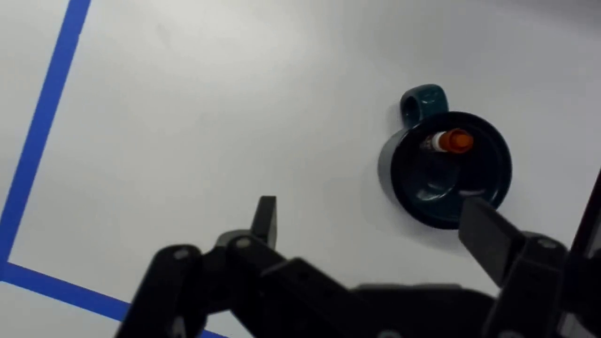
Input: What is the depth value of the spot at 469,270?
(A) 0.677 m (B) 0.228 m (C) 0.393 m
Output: (C)
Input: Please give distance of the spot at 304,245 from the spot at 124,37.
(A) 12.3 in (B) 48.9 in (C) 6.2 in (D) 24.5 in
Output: (A)
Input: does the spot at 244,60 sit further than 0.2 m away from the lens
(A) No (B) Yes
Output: (B)
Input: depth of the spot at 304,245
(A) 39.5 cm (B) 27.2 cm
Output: (A)
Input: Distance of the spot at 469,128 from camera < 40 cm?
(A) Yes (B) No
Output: (A)
